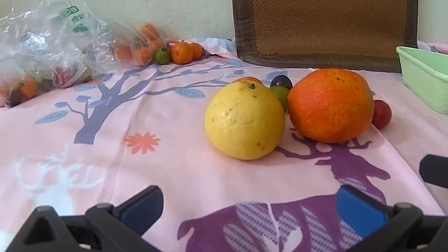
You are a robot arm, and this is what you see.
To swap the yellow lemon and the big orange at (330, 104), which way should someone at the camera slide the big orange at (330, 104), right or left?
A. right B. left
Answer: B
Suppose someone rolled the red cherry tomato at (383, 114) directly at the yellow lemon. Would it head toward the right or left of the photo?
A. right B. left
Answer: B
With x increasing rightward, is the step dx from the red cherry tomato at (383, 114) to the image centre positive?
A. no B. yes
Answer: A
